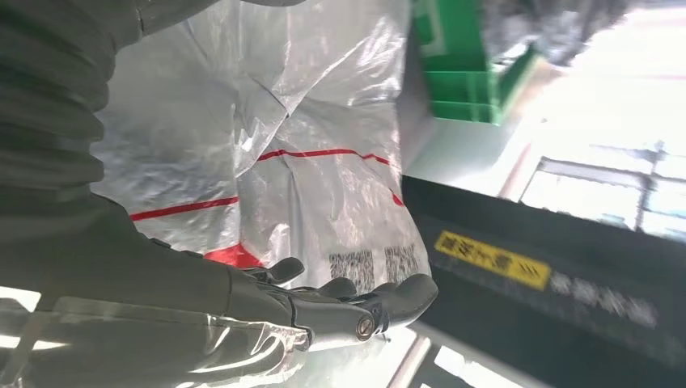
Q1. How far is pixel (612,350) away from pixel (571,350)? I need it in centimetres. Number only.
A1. 2.0

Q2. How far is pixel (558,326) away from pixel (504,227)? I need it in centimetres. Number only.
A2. 8.3

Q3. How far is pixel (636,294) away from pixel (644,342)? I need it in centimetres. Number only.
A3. 2.9

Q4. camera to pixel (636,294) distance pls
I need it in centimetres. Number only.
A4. 21.1

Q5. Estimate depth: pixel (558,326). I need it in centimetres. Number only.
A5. 21.5

